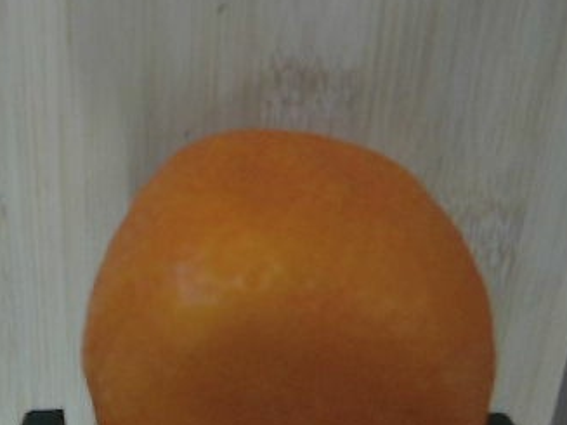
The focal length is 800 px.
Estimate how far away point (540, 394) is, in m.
0.19
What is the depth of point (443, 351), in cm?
11.8
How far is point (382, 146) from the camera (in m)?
0.17
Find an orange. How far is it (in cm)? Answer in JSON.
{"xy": [290, 326], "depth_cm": 11.6}
